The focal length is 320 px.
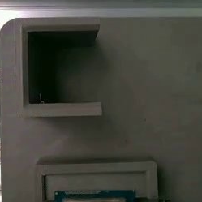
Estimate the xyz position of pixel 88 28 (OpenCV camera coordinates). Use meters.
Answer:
(-0.005, -0.028, 0.124)

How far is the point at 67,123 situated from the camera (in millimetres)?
160

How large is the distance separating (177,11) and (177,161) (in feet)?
0.259

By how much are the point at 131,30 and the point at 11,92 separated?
68 millimetres

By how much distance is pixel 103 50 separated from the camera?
0.530ft

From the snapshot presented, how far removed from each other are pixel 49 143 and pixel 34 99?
0.113 feet

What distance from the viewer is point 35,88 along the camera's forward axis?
0.456 ft

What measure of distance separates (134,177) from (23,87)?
0.070 meters

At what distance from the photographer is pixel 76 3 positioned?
0.553 ft

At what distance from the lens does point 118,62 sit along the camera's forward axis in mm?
162

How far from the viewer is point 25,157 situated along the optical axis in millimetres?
158

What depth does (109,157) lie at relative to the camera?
0.162 metres

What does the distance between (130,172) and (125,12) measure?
8.3 cm

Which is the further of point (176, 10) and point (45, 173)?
point (176, 10)

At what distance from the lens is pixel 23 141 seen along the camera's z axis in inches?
6.23

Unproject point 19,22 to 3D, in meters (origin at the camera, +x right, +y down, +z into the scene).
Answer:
(-0.032, -0.031, 0.123)

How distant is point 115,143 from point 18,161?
0.161ft

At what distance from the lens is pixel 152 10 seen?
0.562ft

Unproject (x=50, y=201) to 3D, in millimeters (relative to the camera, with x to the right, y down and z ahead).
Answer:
(-24, 47, 150)
